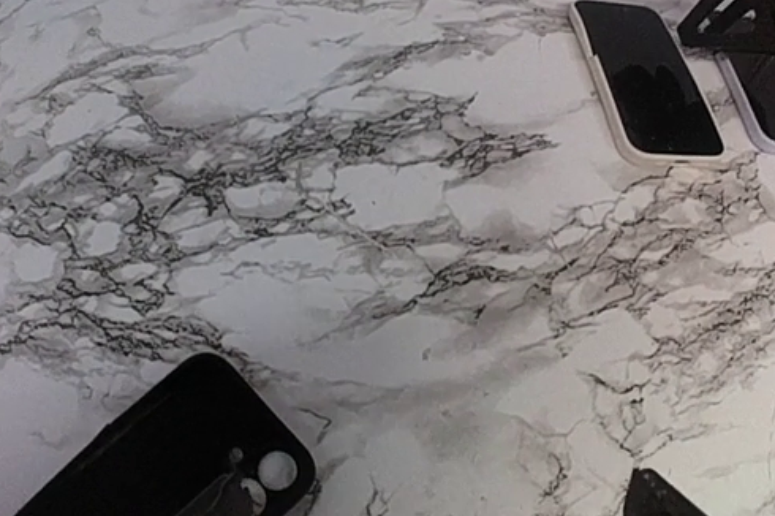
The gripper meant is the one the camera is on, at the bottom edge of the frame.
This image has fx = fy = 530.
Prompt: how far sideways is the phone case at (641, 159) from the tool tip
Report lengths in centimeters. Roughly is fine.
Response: Right 12 cm

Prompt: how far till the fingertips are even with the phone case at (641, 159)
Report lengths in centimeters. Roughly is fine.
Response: 22 cm

